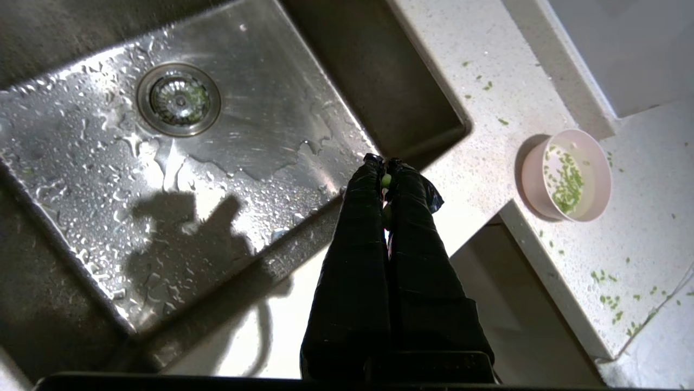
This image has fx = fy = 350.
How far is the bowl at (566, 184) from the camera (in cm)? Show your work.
Physical size: about 11.7 cm
Edge pixels: (566, 130), (566, 219)
Apparent size = 219 - 130 = 89 px
Depth = focal length * physical size / apparent size = 350 * 11.7 / 89 = 46.0 cm
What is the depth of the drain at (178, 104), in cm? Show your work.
Physical size: about 11.6 cm
Edge pixels: (178, 63), (178, 136)
Apparent size = 136 - 63 = 73 px
Depth = focal length * physical size / apparent size = 350 * 11.6 / 73 = 55.6 cm
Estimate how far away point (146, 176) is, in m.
0.516
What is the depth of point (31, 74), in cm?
46.6
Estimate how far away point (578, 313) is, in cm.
48.6
